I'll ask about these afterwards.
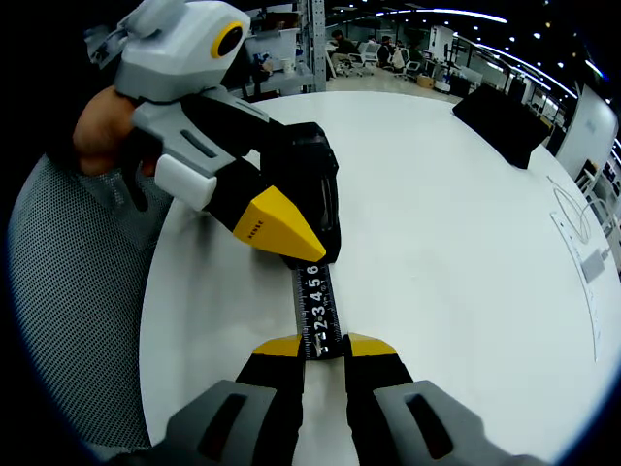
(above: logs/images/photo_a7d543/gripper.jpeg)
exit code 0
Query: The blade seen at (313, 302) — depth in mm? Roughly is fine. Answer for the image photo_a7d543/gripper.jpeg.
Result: Around 123 millimetres.
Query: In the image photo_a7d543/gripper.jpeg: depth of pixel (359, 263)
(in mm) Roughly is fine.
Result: That's 155 millimetres.
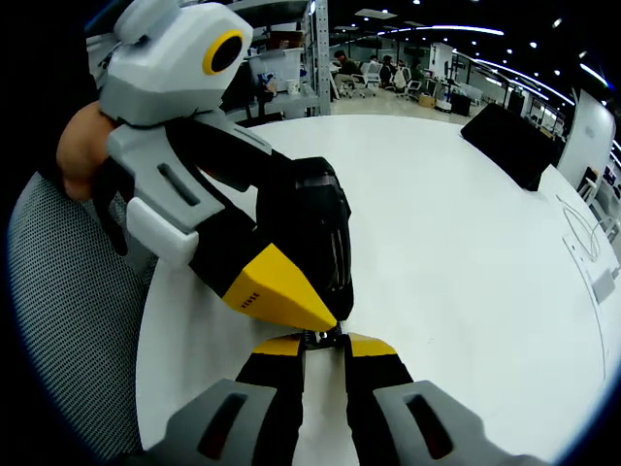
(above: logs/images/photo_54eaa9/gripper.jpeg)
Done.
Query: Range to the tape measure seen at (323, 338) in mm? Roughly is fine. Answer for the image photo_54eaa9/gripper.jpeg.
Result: 113 millimetres, roughly.
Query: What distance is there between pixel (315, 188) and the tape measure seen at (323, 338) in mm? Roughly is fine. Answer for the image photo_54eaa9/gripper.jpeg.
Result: Approximately 85 millimetres.
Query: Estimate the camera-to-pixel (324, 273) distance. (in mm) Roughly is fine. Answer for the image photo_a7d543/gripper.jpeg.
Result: It's roughly 139 millimetres from the lens.
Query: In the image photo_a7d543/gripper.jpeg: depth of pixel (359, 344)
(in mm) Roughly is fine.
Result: Its depth is about 89 millimetres.
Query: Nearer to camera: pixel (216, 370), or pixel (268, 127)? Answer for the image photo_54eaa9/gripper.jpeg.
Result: Pixel (216, 370) sits closer.
